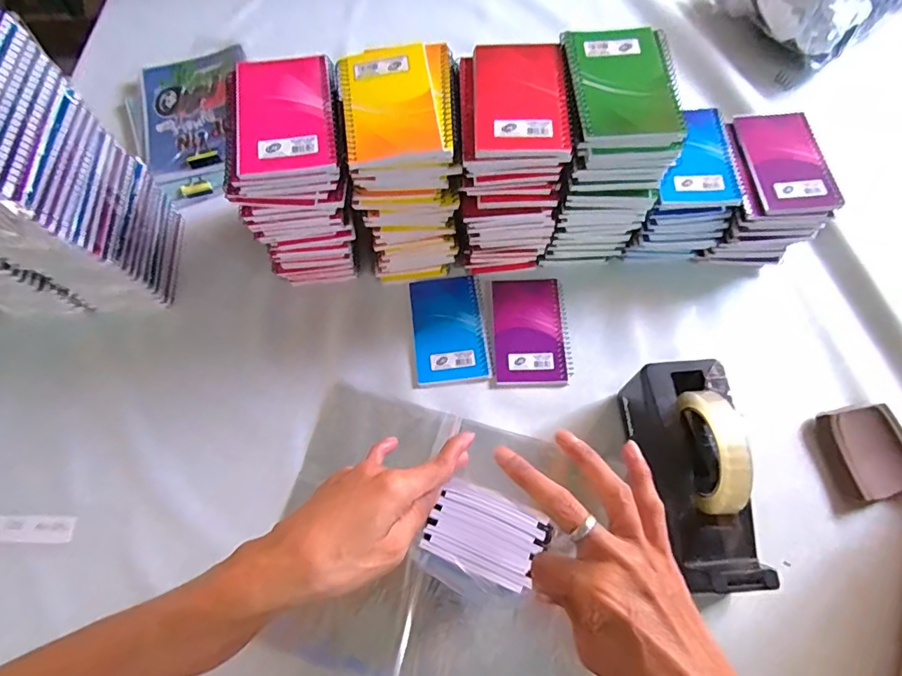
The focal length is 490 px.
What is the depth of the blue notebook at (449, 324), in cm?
56.7
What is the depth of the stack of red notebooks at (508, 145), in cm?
52.6
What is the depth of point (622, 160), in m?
0.484
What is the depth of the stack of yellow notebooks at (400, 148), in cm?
53.1
